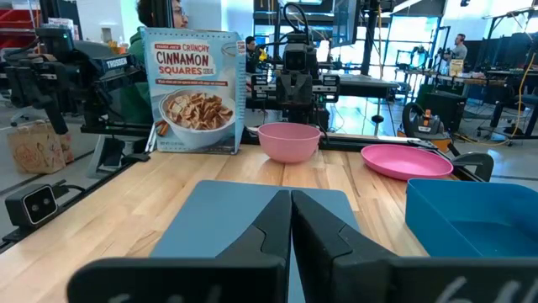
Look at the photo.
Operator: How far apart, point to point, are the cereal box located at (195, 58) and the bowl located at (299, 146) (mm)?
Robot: 296
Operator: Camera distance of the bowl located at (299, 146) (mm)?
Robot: 600
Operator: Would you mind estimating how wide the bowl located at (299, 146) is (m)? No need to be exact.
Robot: 0.13
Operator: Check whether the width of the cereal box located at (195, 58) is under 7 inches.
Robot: No.
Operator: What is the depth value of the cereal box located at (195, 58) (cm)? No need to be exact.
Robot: 59
